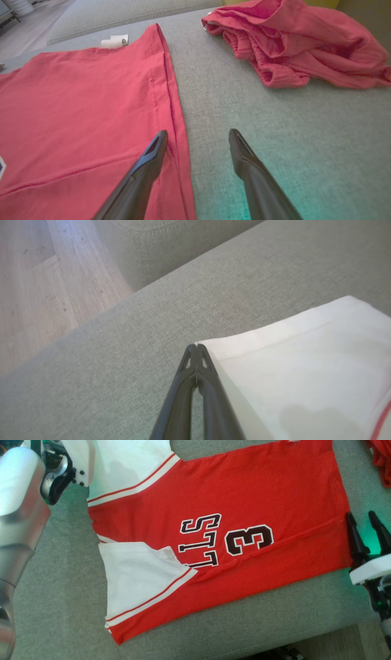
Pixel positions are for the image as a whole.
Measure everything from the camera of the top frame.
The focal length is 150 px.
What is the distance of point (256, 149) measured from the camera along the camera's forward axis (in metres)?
0.104

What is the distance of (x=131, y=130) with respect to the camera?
0.385 feet

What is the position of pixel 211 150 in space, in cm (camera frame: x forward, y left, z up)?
(10.6, -1.1, -2.0)

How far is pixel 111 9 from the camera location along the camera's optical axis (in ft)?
1.310

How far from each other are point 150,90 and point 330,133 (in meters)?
0.147

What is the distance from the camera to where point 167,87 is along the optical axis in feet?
0.446

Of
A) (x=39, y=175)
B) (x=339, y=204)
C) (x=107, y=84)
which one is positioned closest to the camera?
(x=339, y=204)

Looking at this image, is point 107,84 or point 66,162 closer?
point 66,162

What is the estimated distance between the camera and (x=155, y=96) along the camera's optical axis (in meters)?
0.131

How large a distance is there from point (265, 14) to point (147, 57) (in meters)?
0.120

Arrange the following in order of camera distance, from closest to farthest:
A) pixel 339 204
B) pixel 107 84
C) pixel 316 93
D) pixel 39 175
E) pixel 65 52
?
pixel 339 204 → pixel 39 175 → pixel 316 93 → pixel 107 84 → pixel 65 52

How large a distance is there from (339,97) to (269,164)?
9.3 centimetres

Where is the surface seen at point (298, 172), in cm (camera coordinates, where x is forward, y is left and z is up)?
(9.5, -6.6, -3.2)

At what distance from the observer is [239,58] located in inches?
5.68

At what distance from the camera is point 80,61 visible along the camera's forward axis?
0.555 feet

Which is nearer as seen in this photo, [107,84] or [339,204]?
[339,204]

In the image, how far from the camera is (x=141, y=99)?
0.430 ft

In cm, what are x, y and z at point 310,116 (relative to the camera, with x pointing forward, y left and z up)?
(11.5, -9.0, 0.4)

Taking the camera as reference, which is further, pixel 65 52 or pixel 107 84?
pixel 65 52

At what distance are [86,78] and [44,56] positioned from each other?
73mm

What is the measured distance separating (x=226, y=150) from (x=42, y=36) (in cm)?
214.9

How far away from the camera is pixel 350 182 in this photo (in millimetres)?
89

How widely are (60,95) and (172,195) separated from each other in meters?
0.151
